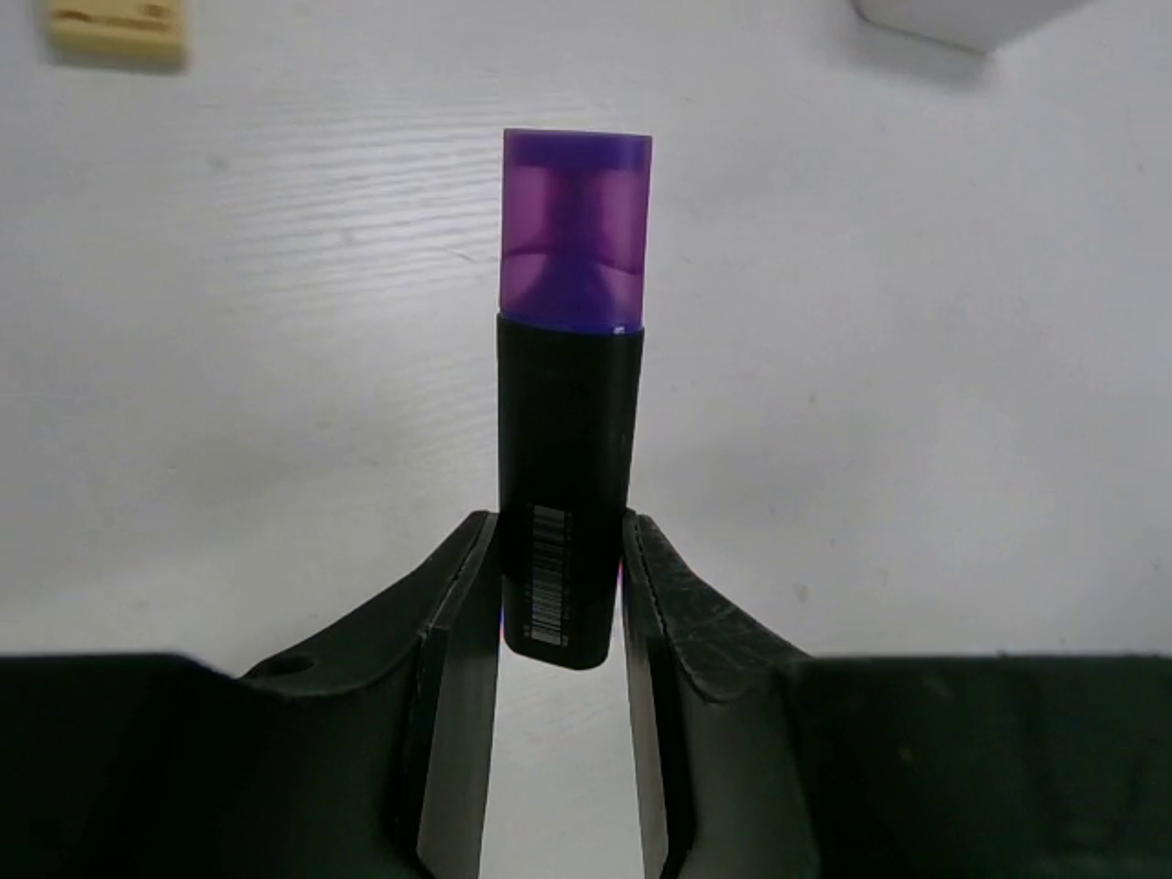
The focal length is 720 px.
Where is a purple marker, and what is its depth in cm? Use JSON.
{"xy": [575, 187], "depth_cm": 11.5}
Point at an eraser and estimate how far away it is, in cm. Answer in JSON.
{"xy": [140, 32], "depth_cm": 19.7}
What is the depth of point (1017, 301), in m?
0.360
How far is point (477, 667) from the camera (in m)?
0.105
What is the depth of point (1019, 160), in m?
0.359
